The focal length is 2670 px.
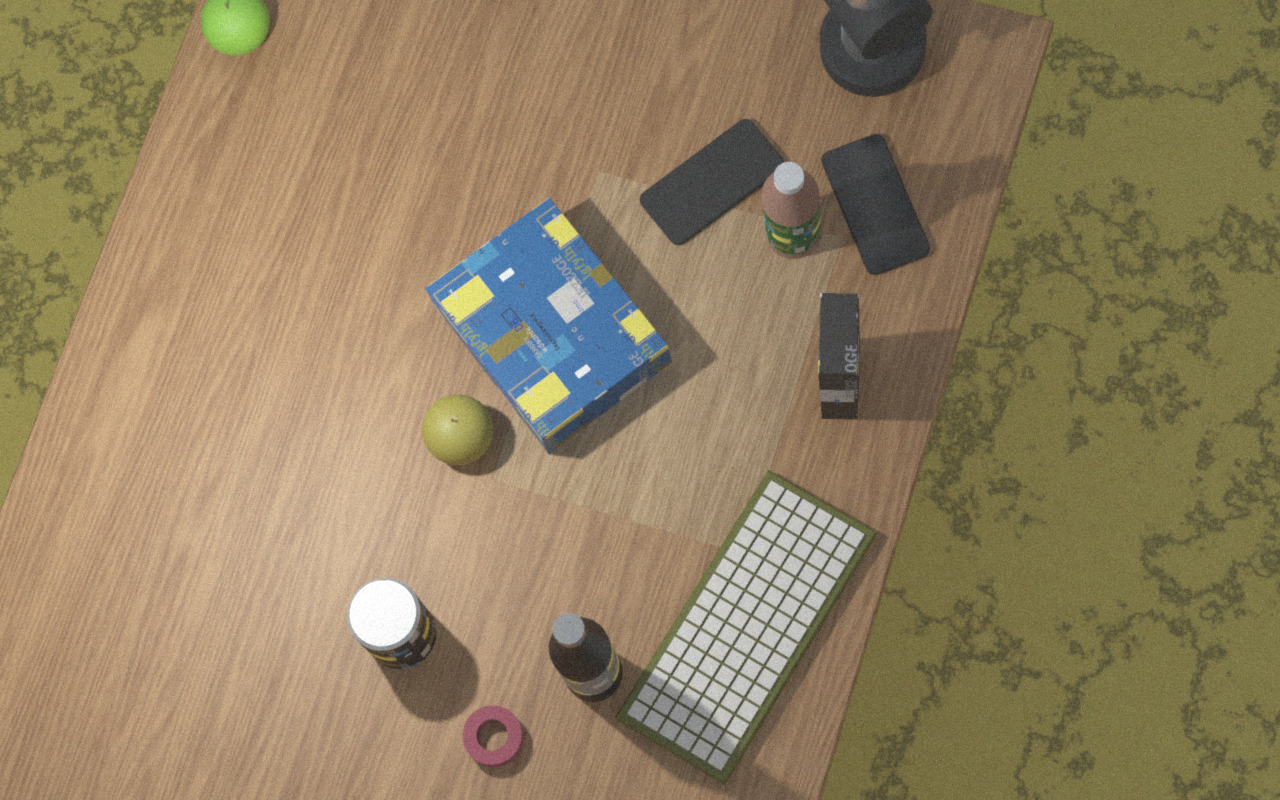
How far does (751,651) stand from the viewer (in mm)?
2705

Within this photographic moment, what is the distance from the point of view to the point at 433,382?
2829 mm

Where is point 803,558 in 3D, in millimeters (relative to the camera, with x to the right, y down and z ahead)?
(167, 162, 2724)

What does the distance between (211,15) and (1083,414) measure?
1.30 metres

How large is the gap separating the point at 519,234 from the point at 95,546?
55.5cm

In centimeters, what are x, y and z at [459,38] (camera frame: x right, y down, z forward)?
(-19.9, -39.8, 293.8)

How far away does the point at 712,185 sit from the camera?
2.85 meters

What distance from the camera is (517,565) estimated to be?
276.6cm

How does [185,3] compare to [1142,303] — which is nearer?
[1142,303]

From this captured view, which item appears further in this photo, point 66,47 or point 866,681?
point 66,47

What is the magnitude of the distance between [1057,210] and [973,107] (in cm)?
77.1

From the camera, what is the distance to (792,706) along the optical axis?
106.30 inches

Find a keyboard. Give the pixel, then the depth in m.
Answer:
[746, 627], 2.709 m

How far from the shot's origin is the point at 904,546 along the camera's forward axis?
11.460 ft

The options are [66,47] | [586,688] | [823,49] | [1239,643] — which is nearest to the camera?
[586,688]

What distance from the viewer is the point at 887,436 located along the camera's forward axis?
2770mm

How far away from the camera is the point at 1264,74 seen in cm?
363.2

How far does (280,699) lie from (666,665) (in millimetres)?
401
